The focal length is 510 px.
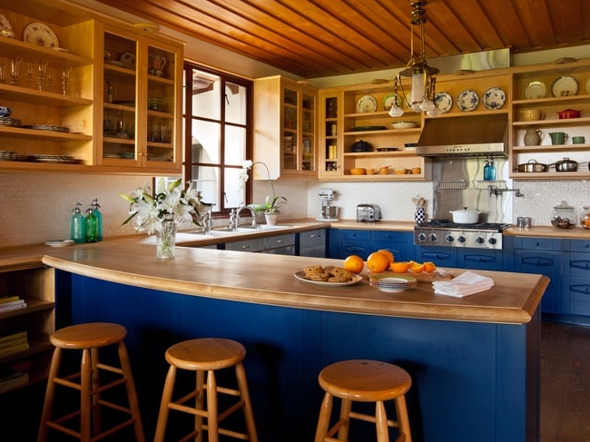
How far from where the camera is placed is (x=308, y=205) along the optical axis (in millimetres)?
7244

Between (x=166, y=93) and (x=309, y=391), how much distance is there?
2890 millimetres

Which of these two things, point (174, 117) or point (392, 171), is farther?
point (392, 171)

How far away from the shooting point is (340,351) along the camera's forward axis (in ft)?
7.50

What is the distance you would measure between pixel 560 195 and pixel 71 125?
196 inches

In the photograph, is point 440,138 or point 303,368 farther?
point 440,138

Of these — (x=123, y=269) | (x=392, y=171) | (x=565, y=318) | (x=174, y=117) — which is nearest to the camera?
(x=123, y=269)

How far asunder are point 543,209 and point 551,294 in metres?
1.07

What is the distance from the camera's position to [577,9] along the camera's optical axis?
444 cm

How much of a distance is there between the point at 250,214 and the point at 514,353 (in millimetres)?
4240

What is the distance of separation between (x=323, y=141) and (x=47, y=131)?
391 centimetres

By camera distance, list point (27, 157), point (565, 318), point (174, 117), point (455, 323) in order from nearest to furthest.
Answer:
point (455, 323) < point (27, 157) < point (174, 117) < point (565, 318)

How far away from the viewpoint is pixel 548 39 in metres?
5.36

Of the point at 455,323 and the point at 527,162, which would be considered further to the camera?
the point at 527,162

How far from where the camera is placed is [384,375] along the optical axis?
1.91 m

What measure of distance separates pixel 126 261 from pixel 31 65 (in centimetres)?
167

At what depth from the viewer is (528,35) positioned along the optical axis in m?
5.23

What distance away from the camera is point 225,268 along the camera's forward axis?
2.67 metres

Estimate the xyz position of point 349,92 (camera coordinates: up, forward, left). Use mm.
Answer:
(1661, 6609, -704)

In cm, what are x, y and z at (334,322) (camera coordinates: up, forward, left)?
(-45, 230, -17)

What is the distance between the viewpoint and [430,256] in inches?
225

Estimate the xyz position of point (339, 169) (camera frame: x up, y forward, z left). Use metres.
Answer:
(0.67, 6.62, -0.58)

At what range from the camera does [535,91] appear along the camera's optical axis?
224 inches
